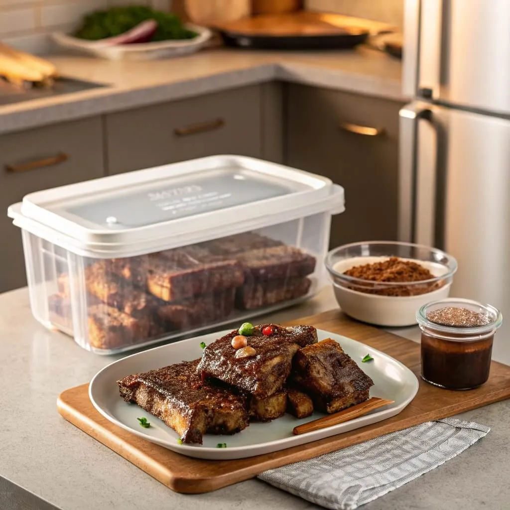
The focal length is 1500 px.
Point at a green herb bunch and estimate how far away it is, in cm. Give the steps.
Location: (130, 21)
Endpoints: (82, 23), (195, 33)
Span in the image = sqrt((195 - 82)^2 + (33 - 23)^2) = 113 px
True span: about 20.0 cm
Depth = focal length * true span / span in the image = 1500 * 20.0 / 113 = 265.5 cm
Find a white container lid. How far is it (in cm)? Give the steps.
Location: (174, 206)
Endpoints: (16, 224), (342, 189)
Span in the image = sqrt((342 - 16)^2 + (224 - 189)^2) = 328 px
True span: about 32.3 cm
Depth = focal length * true span / span in the image = 1500 * 32.3 / 328 = 147.7 cm
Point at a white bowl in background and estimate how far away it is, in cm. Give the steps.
Location: (137, 48)
Endpoints: (59, 45), (204, 45)
Span in the image = 204 - 59 = 145 px
True span: about 25.0 cm
Depth = focal length * true span / span in the image = 1500 * 25.0 / 145 = 258.6 cm
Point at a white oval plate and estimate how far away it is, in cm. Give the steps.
Location: (254, 434)
Endpoints: (93, 406), (415, 393)
Span in the image = sqrt((415 - 93)^2 + (406 - 393)^2) = 322 px
True span: about 27.7 cm
Depth = focal length * true span / span in the image = 1500 * 27.7 / 322 = 129.0 cm
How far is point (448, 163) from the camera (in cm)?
218.4
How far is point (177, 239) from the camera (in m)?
1.393
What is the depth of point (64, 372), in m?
1.382
